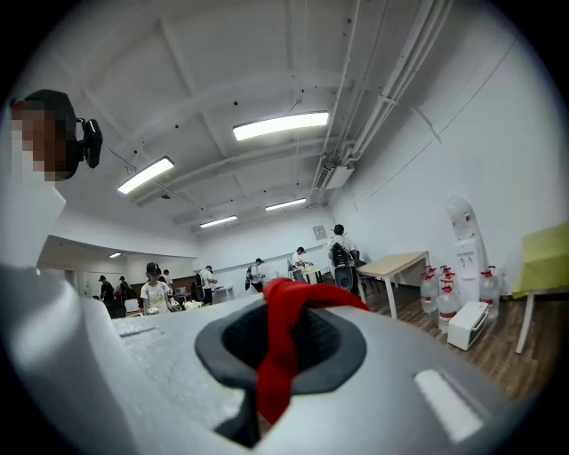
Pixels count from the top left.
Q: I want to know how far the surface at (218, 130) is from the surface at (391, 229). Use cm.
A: 393.3
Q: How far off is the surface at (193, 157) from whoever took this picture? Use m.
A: 2.347
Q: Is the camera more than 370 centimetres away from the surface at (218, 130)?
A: No
